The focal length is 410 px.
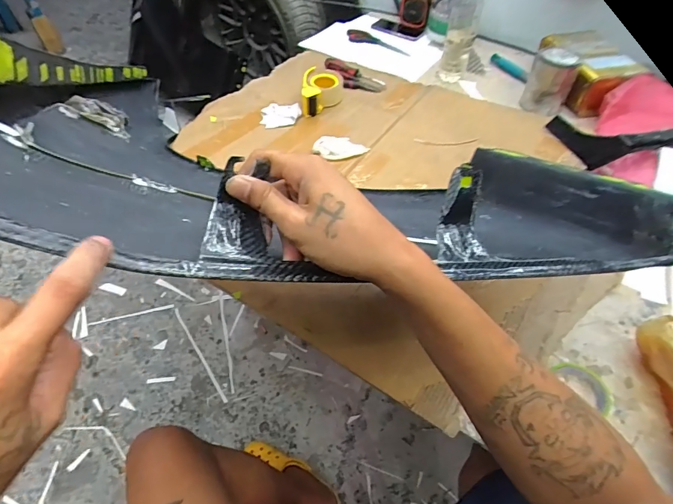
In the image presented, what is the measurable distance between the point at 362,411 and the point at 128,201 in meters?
0.901

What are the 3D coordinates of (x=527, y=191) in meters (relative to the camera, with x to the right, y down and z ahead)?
(0.277, -0.088, 0.588)

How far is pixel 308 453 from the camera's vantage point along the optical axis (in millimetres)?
1023

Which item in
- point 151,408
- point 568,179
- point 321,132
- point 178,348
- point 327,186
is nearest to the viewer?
point 327,186

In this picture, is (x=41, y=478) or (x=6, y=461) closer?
(x=6, y=461)

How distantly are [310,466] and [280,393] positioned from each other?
0.698 ft

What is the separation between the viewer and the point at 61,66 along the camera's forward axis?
580 millimetres

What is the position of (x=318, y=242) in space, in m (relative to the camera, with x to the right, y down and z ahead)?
(-0.012, -0.007, 0.269)

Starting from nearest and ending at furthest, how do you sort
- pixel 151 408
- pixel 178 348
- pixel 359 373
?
1. pixel 359 373
2. pixel 151 408
3. pixel 178 348

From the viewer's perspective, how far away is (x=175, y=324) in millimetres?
1242

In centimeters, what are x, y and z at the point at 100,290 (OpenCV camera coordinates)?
(-76.4, 12.4, 131.5)

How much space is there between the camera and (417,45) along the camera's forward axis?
130.8 cm

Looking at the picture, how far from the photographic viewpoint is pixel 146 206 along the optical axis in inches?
15.03

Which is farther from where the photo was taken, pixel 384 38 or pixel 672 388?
pixel 384 38

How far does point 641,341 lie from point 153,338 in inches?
46.38

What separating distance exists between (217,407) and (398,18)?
1.372 meters

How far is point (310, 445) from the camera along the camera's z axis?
103.7 cm

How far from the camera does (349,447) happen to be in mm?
1027

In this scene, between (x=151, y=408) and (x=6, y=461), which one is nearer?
(x=6, y=461)

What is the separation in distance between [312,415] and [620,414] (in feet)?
2.366

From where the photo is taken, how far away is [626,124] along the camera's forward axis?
93.1cm

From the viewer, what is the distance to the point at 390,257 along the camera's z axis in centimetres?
26.2

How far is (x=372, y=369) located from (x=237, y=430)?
625 millimetres
